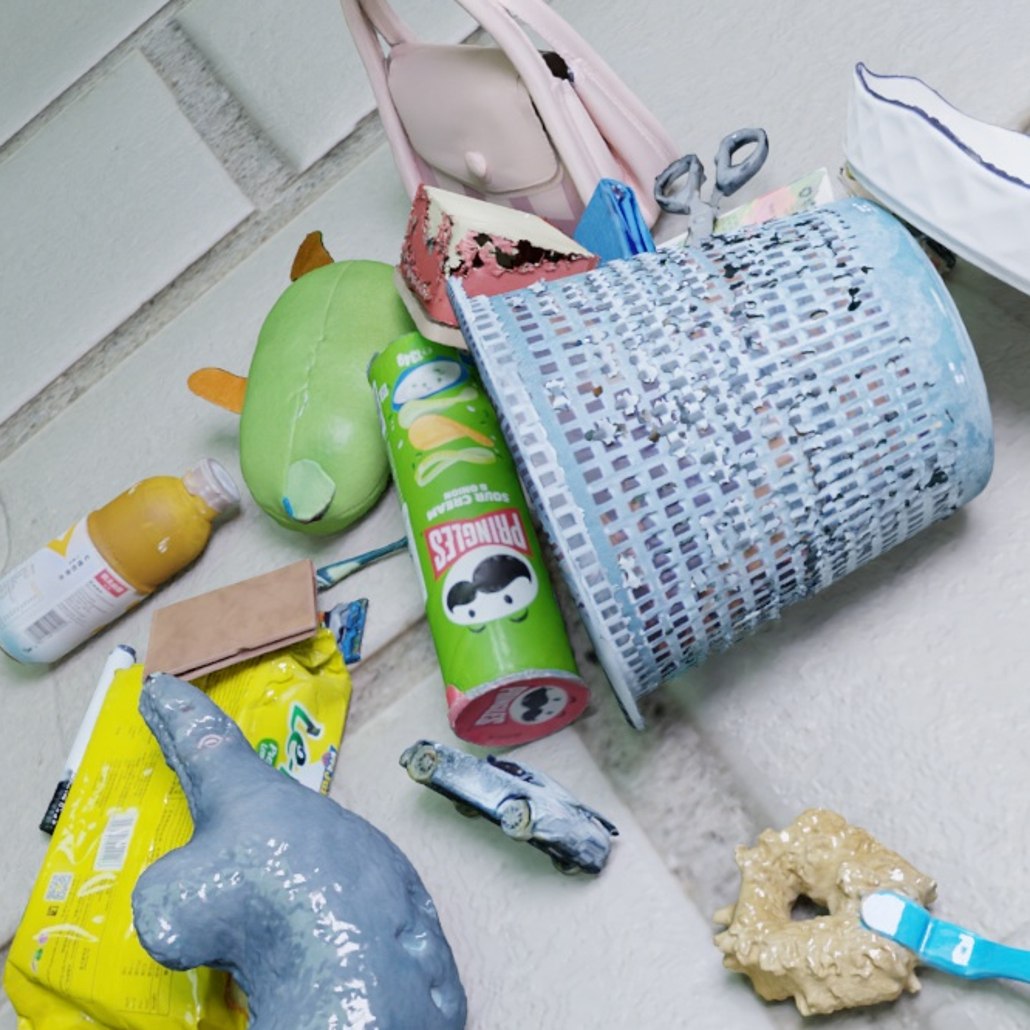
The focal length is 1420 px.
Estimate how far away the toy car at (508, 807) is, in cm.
68.7
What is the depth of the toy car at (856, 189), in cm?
77.7
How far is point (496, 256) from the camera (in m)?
0.768
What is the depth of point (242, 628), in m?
0.803
